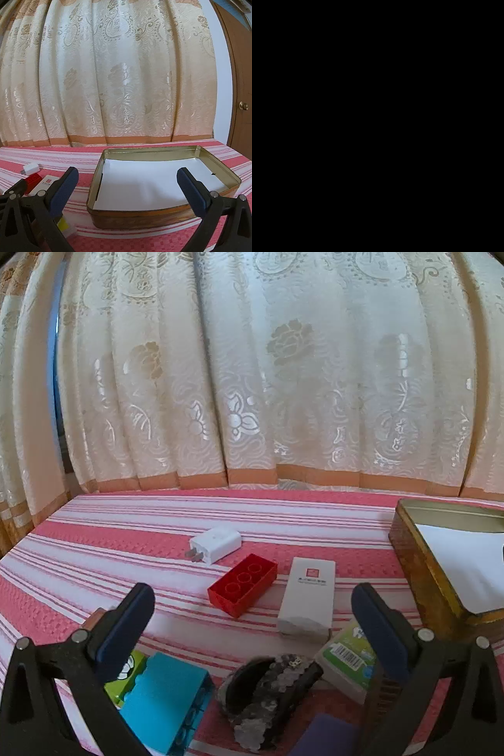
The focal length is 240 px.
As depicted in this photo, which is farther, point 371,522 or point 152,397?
point 152,397

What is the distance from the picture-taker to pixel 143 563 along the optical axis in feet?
0.82

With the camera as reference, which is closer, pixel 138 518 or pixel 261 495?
pixel 138 518

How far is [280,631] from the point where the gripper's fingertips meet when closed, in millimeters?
72

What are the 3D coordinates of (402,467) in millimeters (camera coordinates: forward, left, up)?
(380, -283, 74)

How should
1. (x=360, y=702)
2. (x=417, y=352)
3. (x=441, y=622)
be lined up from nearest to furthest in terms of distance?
(x=360, y=702) < (x=441, y=622) < (x=417, y=352)

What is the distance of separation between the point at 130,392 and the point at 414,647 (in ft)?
1.60

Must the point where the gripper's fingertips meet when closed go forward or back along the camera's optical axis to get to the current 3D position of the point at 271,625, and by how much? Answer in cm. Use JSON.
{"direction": "forward", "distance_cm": 4.7}

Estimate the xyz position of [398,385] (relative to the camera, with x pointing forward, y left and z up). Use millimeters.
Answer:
(311, -247, 205)

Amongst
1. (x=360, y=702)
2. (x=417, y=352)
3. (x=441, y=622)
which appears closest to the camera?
(x=360, y=702)

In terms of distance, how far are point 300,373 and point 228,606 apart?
351mm

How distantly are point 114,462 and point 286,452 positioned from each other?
351 millimetres

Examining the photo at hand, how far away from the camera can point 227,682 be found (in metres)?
0.10

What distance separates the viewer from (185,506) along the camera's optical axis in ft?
1.26

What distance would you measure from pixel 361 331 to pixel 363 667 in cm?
44.4

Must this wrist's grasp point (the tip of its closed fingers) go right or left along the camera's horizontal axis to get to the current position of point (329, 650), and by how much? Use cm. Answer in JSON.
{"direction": "right", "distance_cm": 5.0}

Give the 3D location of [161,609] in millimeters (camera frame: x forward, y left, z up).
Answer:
(191, 83, -96)

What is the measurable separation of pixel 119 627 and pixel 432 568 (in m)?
0.22

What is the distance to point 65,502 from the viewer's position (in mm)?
445

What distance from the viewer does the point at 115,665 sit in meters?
0.06

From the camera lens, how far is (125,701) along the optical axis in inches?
3.42

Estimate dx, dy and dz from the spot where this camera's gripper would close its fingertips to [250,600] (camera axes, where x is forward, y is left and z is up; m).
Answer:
(0.061, 0.001, -0.040)

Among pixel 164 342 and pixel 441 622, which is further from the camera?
pixel 164 342

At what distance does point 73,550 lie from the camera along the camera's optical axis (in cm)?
27.1

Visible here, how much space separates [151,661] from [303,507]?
0.991 ft

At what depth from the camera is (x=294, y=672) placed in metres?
0.11

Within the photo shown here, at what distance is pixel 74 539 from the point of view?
29.5 centimetres
